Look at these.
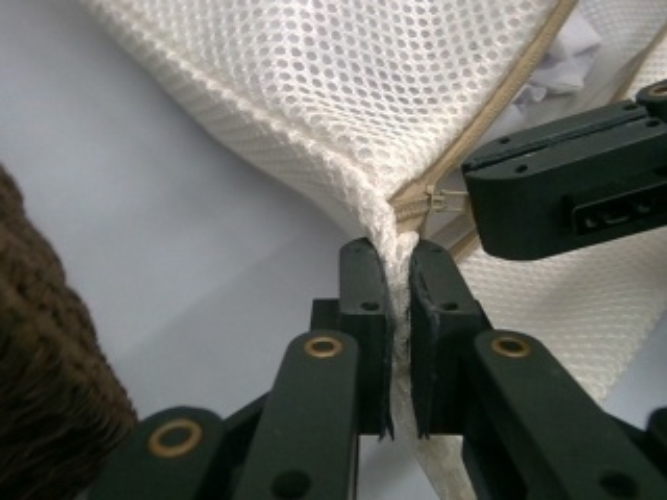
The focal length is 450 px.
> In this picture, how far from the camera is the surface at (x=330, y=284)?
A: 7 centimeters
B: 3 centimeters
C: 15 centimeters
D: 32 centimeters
C
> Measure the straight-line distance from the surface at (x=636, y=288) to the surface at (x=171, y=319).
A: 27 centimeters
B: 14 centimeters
B
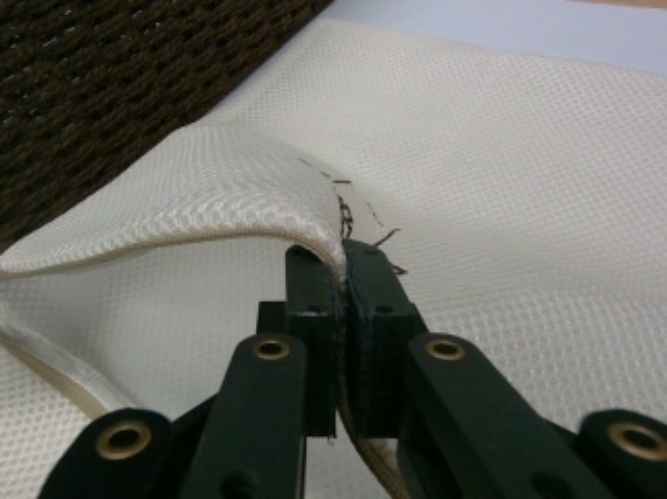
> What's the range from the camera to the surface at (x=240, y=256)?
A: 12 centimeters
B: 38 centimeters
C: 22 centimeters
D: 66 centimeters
C
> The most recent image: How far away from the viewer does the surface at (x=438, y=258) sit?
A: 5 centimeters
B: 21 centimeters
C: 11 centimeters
B
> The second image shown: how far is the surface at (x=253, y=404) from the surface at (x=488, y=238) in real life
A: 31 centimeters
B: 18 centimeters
B
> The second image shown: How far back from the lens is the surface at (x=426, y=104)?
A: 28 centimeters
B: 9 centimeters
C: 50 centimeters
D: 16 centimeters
A
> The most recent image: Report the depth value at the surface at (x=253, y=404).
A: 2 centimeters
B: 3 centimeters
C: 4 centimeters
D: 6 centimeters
D
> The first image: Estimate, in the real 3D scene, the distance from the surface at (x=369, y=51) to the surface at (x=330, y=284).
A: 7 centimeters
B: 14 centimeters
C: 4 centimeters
A
